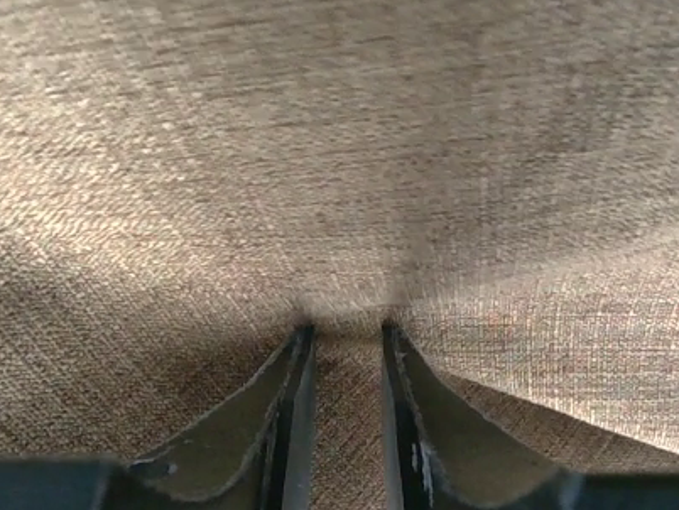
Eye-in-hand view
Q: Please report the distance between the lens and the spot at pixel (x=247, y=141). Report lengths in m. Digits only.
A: 0.113
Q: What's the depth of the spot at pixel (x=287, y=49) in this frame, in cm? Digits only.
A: 10.1
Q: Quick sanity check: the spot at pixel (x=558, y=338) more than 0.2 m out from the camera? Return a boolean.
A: false
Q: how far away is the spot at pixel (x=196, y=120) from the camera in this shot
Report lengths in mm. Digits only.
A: 110
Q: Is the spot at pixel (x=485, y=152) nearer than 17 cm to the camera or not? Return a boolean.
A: true
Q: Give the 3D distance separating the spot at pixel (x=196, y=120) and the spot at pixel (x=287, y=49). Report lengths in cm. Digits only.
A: 2.0
